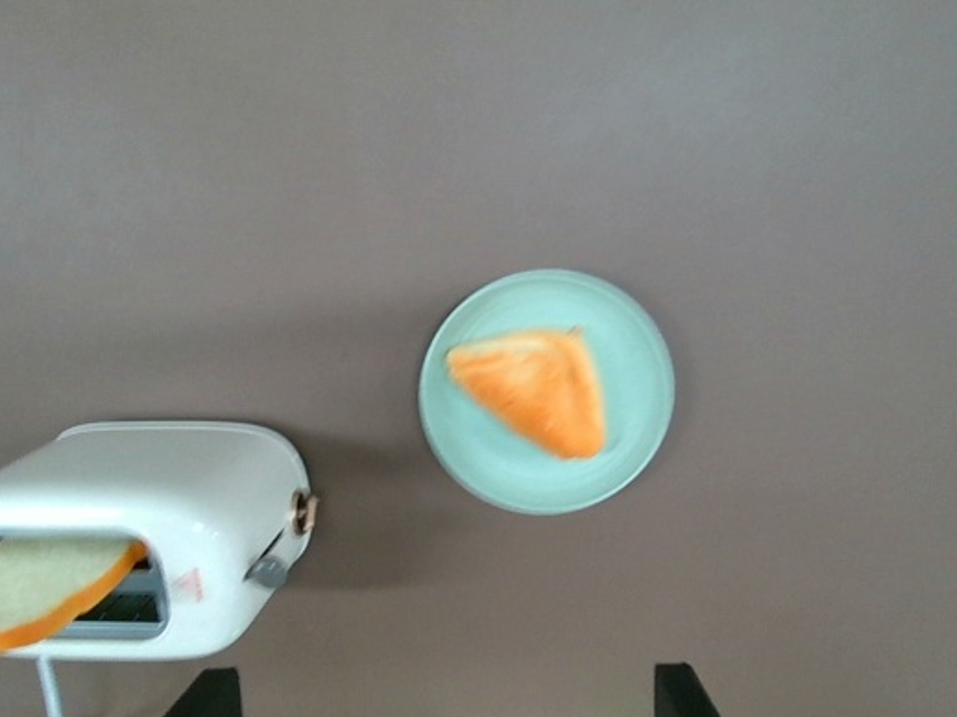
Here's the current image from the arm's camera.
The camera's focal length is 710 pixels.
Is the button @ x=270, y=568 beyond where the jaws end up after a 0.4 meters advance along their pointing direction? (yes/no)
no
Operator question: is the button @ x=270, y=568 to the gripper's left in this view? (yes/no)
yes
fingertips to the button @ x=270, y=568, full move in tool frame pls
left: 0.151 meters, down: 0.096 meters, forward: 0.329 meters
